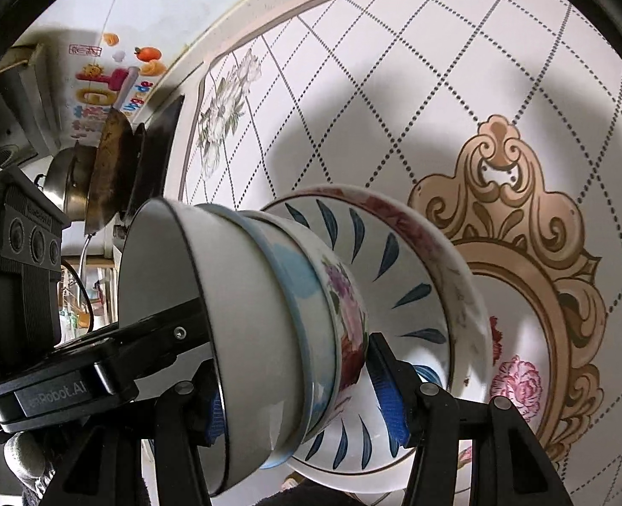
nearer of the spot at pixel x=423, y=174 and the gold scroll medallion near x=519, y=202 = gold scroll medallion near x=519, y=202
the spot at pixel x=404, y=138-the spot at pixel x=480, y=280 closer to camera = spot at pixel x=480, y=280
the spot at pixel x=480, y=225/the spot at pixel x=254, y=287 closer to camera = spot at pixel x=254, y=287
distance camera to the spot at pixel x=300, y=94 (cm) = 19.9
